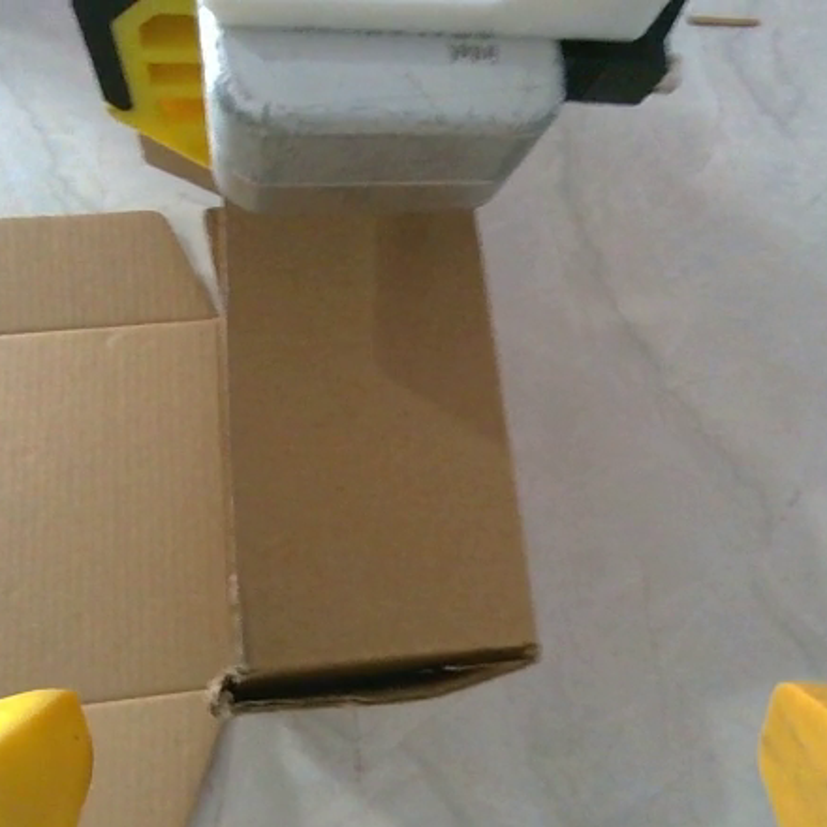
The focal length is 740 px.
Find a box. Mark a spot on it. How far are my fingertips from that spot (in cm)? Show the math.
Where the fingertips would meet: at (426, 732), depth ≈ 9.3 cm
Box: at (124, 497), depth ≈ 27.0 cm
Forward = object depth − fingertip depth = 27.0 − 9.3 = 17.7 cm
Right of the fingertips ≈ -10.8 cm
Down from the fingertips ≈ -1.9 cm
Total distance = √(forward² + right² + down²) = √(17.7² + (-10.8)² + (-1.9)²) = 20.8 cm
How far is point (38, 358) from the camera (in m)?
0.285
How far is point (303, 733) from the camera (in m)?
0.251
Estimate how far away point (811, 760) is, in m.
0.084
